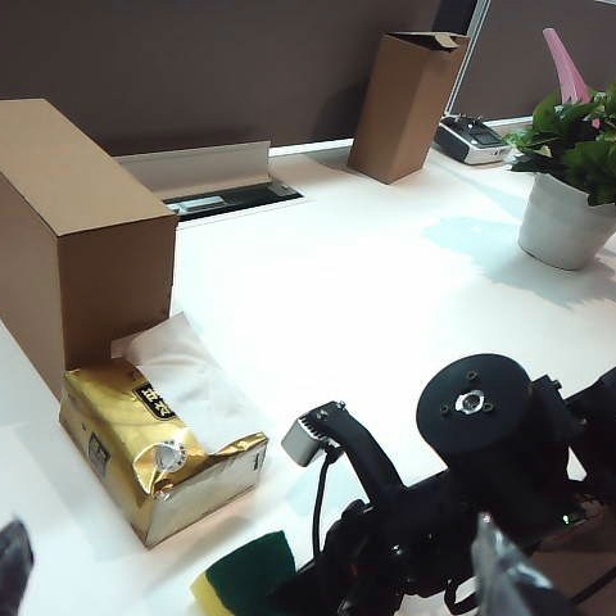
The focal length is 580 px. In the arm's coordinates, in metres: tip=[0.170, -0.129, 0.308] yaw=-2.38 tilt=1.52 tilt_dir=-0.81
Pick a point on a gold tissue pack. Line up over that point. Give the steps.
Gold tissue pack: at (162, 449)
Going straight down, the gripper lands: below the picture
Error right in the picture ≈ -0.058 m
Error up in the picture ≈ 0.226 m
Picture right, in the arm's axes = (cos(yaw), sin(yaw)) = (cos(-2.38), sin(-2.38)) = (-0.724, -0.690)
Picture up, in the arm's axes = (-sin(yaw), cos(yaw)) = (0.690, -0.724)
Move = error right × picture right + error up × picture up = -0.058 × (-0.724, -0.690) + 0.226 × (0.690, -0.724) = (0.198, -0.124) m
Target = tip + move = (0.170, -0.129) + (0.198, -0.124) = (0.368, -0.253) m
Distance to move = √(0.198² + (-0.124)²) = 0.234 m
Already lined up (within 0.02 m)? 0.234 ≥ 0.02, so no
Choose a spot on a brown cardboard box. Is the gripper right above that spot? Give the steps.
Brown cardboard box: at (54, 231)
Going straight down, the gripper lands: below the picture
Error right in the picture ≈ -0.146 m
Error up in the picture ≈ 0.290 m
Picture right, in the arm's axes = (cos(yaw), sin(yaw)) = (cos(-2.38), sin(-2.38)) = (-0.724, -0.690)
Picture up, in the arm's axes = (-sin(yaw), cos(yaw)) = (0.690, -0.724)
Move = error right × picture right + error up × picture up = -0.146 × (-0.724, -0.690) + 0.290 × (0.690, -0.724) = (0.306, -0.109) m
Target = tip + move = (0.170, -0.129) + (0.306, -0.109) = (0.476, -0.238) m
Distance to move = √(0.306² + (-0.109)²) = 0.325 m
Lined up (within 0.02 m)? 0.325 ≥ 0.02, so no
